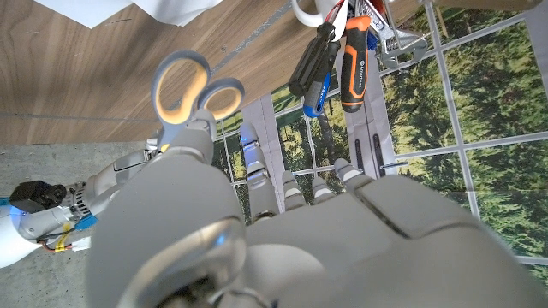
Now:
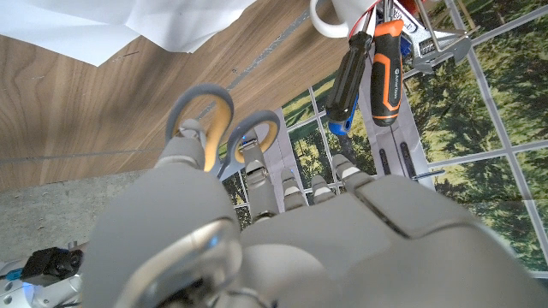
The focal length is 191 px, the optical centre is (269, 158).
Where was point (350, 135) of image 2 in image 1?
[331, 124]
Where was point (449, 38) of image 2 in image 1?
[410, 38]
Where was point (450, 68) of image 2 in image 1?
[423, 69]
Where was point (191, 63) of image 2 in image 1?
[181, 36]
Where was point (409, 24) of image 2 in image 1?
[378, 22]
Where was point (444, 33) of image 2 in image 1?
[406, 34]
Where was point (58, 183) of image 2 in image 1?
[45, 145]
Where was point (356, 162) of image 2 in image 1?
[334, 150]
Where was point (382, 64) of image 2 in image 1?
[350, 55]
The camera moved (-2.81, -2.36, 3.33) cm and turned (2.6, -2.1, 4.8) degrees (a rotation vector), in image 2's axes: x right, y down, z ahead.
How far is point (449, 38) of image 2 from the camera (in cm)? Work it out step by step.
Match in image 1: (410, 38)
Lens distortion: small, but non-square pixels can throw off triangulation
Depth by eye ≈ 23.6 cm
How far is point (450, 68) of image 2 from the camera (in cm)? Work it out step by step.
Match in image 1: (423, 69)
Lens distortion: small, but non-square pixels can throw off triangulation
Depth by eye ≈ 39.2 cm
